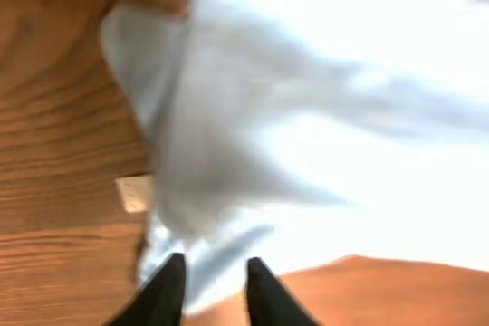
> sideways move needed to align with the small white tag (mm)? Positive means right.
-50
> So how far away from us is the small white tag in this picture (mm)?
178
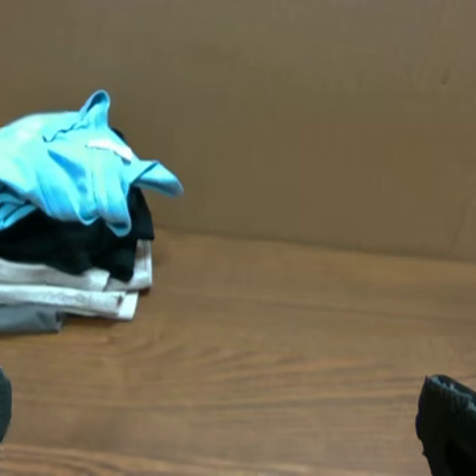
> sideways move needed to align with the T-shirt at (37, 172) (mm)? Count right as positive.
-159
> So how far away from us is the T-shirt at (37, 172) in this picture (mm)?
378
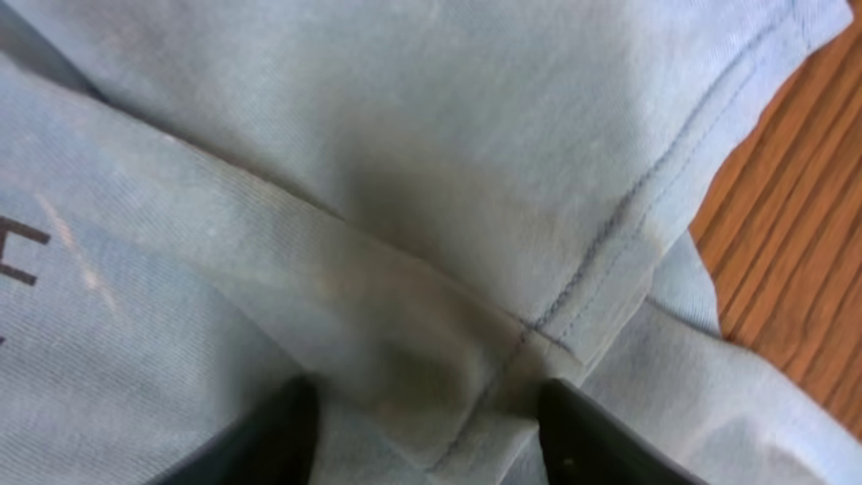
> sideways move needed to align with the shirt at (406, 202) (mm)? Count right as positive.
-5
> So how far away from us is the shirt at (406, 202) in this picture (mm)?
98
